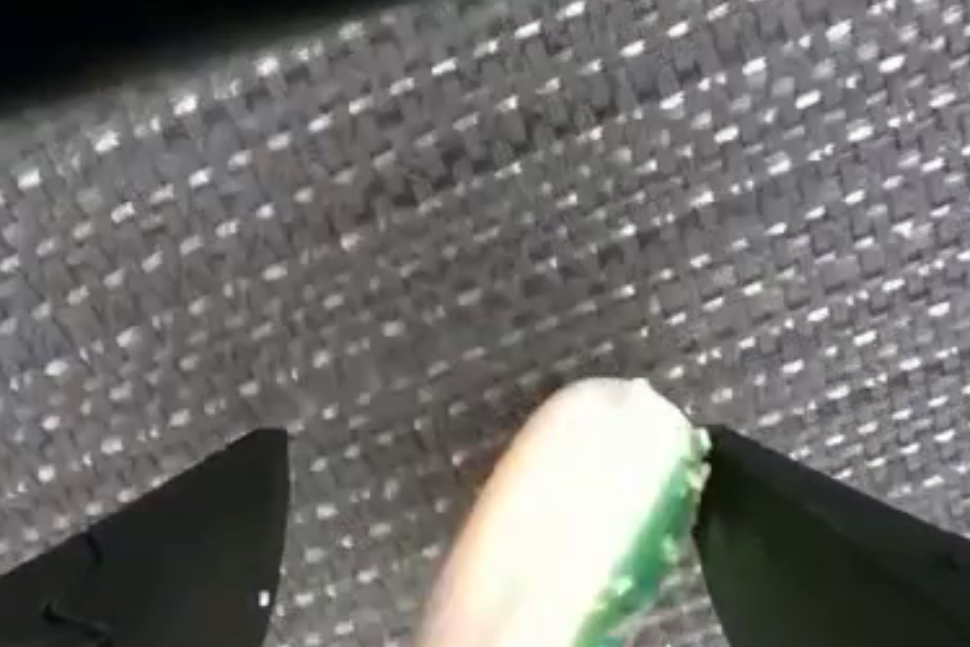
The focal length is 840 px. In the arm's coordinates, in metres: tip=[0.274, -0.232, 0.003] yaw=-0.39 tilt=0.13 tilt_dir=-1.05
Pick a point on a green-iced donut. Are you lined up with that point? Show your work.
Green-iced donut: at (562, 588)
Where the gripper would land: (494, 471)
Offset right in the image ≈ 0.005 m
Offset up in the image ≈ -0.004 m
Image right, in the arm's axes = (cos(yaw), sin(yaw)) = (cos(-0.39), sin(-0.39)) = (0.925, -0.380)
Image up, in the arm's axes = (-sin(yaw), cos(yaw)) = (0.380, 0.925)
Move = offset right * image right + offset up * image up = 0.005 * (0.925, -0.380) + (-0.004) * (0.380, 0.925) = (0.003, -0.006) m
Goal = tip + move = (0.274, -0.232) + (0.003, -0.006) = (0.277, -0.238) m
Distance to move = sqrt(0.003^2 + (-0.006)^2) = 0.007 m
Lined up (within 0.02 m)? 0.007 < 0.02, so yes
